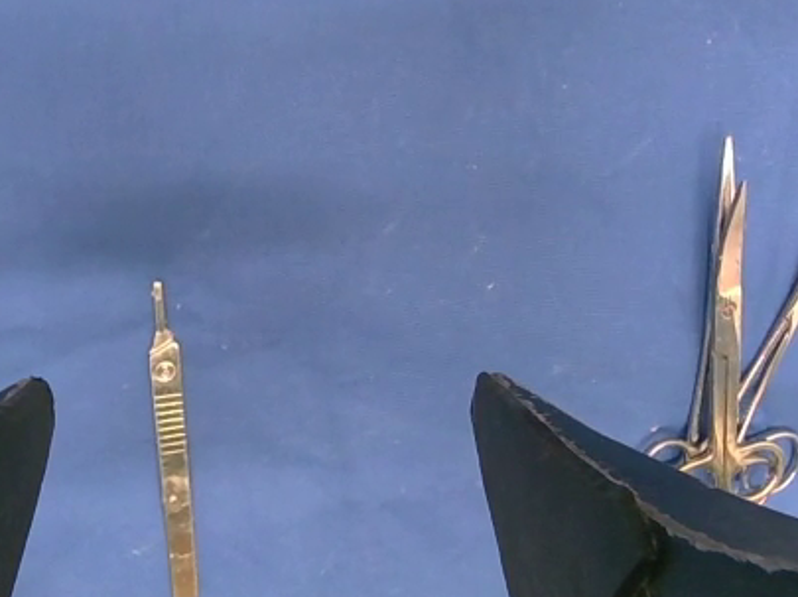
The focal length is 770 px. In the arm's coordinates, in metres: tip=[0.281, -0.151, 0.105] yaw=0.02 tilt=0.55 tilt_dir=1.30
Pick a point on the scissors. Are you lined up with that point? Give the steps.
Scissors: at (755, 467)
Where the gripper would land: (223, 251)
Gap right in the image ≈ 0.203 m
Gap up in the image ≈ -0.098 m
Image right, in the arm's axes = (cos(yaw), sin(yaw)) = (cos(0.02), sin(0.02)) = (1.000, 0.020)
Image up, in the arm's axes = (-sin(yaw), cos(yaw)) = (-0.020, 1.000)
Move = gap right × image right + gap up × image up = 0.203 × (1.000, 0.020) + (-0.098) × (-0.020, 1.000) = (0.205, -0.094) m
Goal = tip + move = (0.281, -0.151) + (0.205, -0.094) = (0.486, -0.245) m
Distance to move = √(0.205² + (-0.094)²) = 0.226 m
Lined up (within 0.02 m)? 0.226 ≥ 0.02, so no
